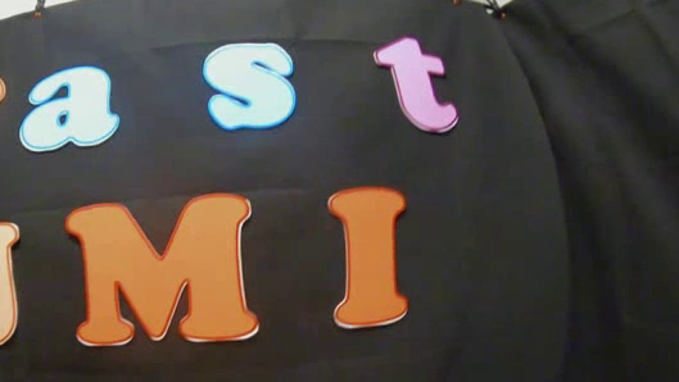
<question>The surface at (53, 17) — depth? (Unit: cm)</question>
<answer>about 87.0 cm</answer>
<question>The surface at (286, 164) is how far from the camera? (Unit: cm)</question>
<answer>about 84.9 cm</answer>
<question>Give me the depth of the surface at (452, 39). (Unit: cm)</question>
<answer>about 109.0 cm</answer>
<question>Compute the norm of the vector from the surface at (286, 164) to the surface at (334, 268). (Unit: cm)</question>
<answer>about 25.3 cm</answer>
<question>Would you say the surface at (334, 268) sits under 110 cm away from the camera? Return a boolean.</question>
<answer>true</answer>
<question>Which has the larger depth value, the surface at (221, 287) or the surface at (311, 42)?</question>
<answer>the surface at (311, 42)</answer>
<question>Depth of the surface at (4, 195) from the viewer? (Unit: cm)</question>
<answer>about 71.0 cm</answer>
